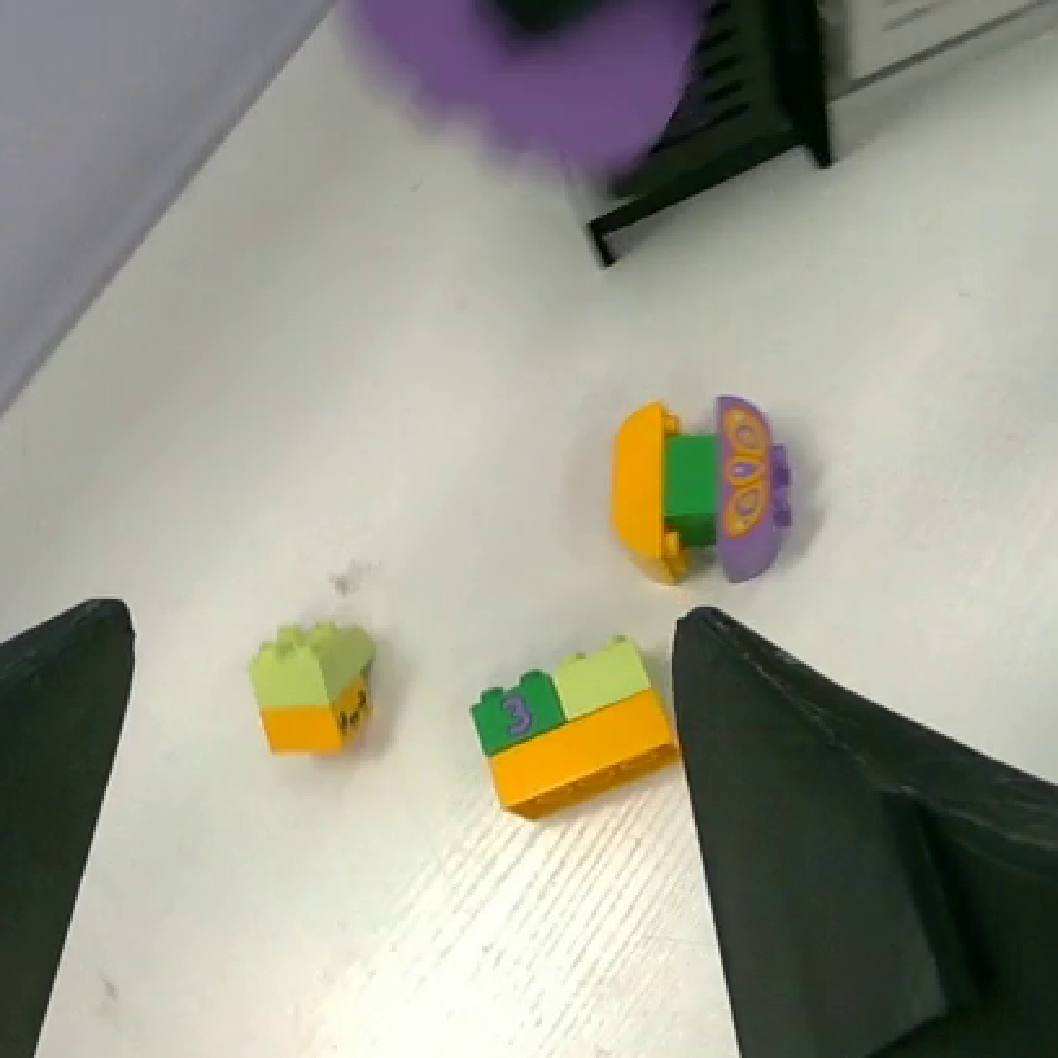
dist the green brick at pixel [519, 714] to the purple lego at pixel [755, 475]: 0.118 metres
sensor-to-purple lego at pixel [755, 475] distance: 0.357 metres
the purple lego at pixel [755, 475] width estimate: 0.024 metres
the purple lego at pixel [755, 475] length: 0.062 metres
